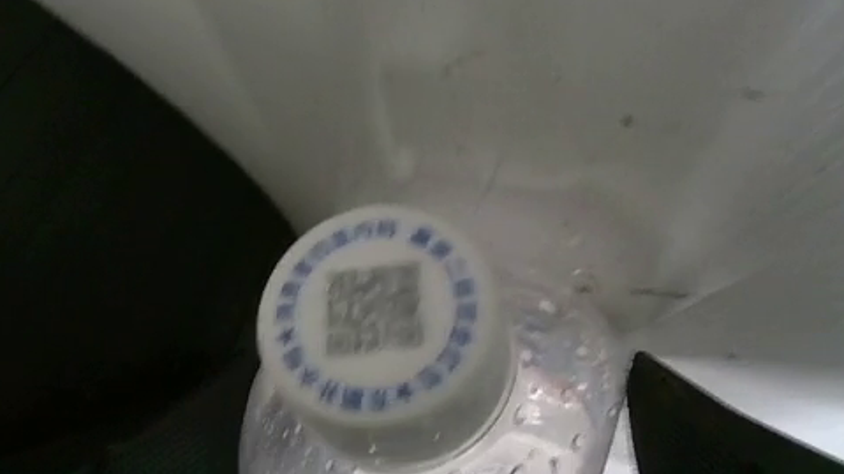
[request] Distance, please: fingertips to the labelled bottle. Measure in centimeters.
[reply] approximately 6.3 cm
